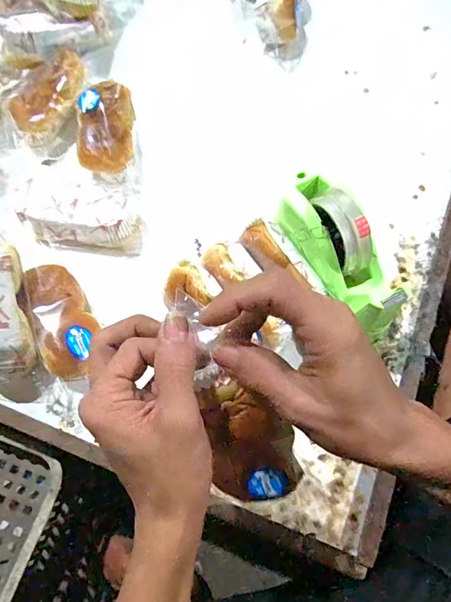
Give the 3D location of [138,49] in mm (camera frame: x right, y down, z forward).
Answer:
(-134, -382, 659)

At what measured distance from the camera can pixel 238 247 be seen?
1.539 ft

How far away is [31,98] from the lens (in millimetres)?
545

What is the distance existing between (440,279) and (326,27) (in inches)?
17.69

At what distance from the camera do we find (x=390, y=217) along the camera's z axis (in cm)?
56.7

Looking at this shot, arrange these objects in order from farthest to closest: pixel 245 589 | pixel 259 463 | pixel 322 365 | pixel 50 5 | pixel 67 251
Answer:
pixel 50 5 > pixel 67 251 > pixel 245 589 > pixel 259 463 > pixel 322 365

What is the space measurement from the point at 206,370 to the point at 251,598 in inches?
10.74

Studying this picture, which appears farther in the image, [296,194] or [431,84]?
[431,84]

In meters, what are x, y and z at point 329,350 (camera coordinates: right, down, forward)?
(0.052, 0.025, 0.206)

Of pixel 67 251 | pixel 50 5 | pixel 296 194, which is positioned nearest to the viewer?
pixel 296 194

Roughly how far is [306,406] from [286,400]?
10 millimetres

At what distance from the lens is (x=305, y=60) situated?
2.199 ft

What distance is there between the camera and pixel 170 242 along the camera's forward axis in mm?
537

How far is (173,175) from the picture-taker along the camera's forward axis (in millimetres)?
578

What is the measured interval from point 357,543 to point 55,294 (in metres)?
0.417

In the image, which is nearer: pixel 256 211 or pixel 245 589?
pixel 245 589

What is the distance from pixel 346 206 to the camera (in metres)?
0.425

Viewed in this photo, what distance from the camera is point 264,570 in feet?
1.287

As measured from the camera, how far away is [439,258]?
536 mm

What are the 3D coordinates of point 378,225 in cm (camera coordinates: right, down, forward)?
(20.3, -9.8, 56.4)

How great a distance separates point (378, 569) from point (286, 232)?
0.362m

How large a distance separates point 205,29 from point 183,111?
16.1 centimetres
